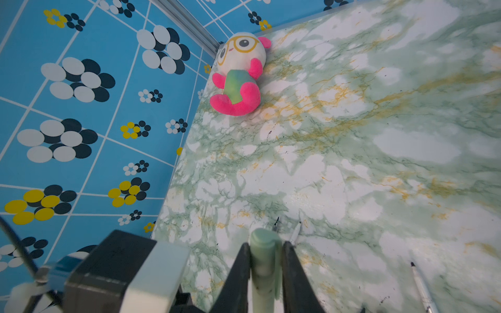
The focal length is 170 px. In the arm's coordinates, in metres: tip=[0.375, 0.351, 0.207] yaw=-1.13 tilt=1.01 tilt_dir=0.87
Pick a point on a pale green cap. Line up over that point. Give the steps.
Pale green cap: at (263, 240)
Spot straight below the gripper: (262, 251)
Error right in the image ~ 0.008 m
Error up in the image ~ 0.005 m
Image right, in the arm's axes = (cos(yaw), sin(yaw)) = (cos(-1.13), sin(-1.13)) = (0.427, -0.904)
Image up, in the arm's axes = (-sin(yaw), cos(yaw)) = (0.904, 0.427)
Move = error right * image right + error up * image up = 0.008 * (0.427, -0.904) + 0.005 * (0.904, 0.427) = (0.008, -0.005) m
Goal = tip + move = (0.375, 0.351) + (0.008, -0.005) = (0.383, 0.346) m
Length of the move = sqrt(0.008**2 + (-0.005)**2) = 0.009 m
Already lined up (within 0.02 m)? 0.009 < 0.02, so yes
